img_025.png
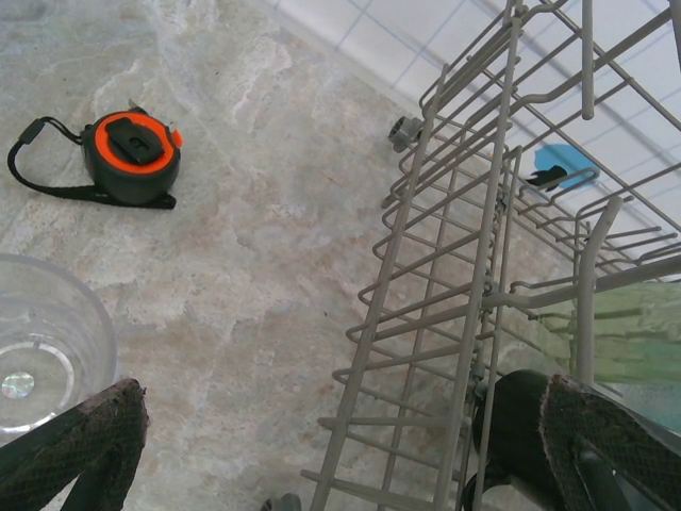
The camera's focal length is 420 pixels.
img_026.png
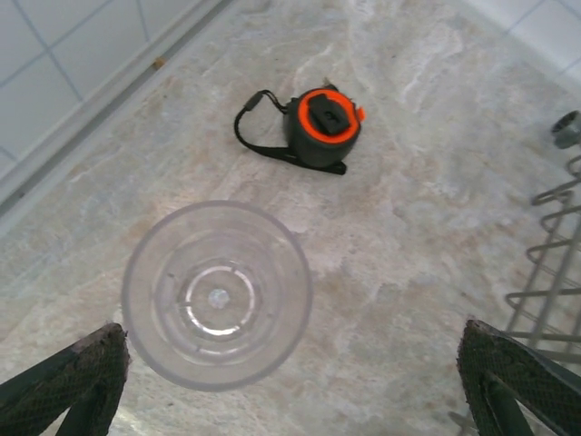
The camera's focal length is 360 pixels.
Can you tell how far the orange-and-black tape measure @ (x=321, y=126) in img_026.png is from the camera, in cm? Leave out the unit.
25.2
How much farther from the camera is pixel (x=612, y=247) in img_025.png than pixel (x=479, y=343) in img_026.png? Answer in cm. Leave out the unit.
45.2
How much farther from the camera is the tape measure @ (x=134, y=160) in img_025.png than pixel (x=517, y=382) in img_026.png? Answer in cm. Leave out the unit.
17.9
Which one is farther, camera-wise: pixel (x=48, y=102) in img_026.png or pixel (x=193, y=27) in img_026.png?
pixel (x=193, y=27) in img_026.png
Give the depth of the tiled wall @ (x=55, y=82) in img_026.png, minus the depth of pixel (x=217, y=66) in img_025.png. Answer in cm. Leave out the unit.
-8.4
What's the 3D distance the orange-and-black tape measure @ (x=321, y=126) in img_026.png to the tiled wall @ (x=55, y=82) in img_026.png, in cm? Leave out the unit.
20.3
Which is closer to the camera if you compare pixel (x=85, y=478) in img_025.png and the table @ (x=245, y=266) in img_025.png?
pixel (x=85, y=478) in img_025.png
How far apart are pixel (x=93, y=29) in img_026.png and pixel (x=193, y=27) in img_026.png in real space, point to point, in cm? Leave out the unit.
8.4
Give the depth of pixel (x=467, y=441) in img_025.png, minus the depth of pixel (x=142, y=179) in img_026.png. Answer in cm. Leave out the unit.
4.2
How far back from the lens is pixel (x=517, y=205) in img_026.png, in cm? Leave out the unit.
30.9
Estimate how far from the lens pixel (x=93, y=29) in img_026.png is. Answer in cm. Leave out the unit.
26.7
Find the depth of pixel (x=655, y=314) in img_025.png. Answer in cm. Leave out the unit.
28.3
